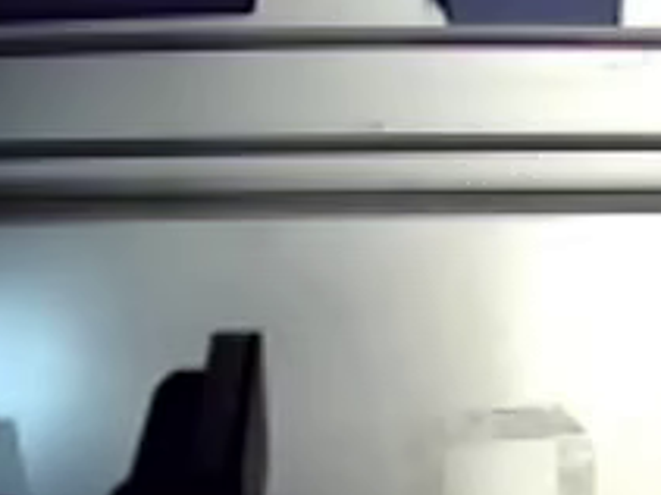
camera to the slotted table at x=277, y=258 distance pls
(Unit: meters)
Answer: 0.554 m.
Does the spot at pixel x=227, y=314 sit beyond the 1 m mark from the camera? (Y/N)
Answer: N.
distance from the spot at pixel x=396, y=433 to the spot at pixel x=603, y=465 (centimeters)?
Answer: 11.2 cm.
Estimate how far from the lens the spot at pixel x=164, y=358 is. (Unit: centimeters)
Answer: 57.8 cm.
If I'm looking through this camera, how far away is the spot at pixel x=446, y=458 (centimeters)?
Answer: 60.8 cm.
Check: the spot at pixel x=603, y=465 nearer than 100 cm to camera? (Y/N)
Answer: Y.
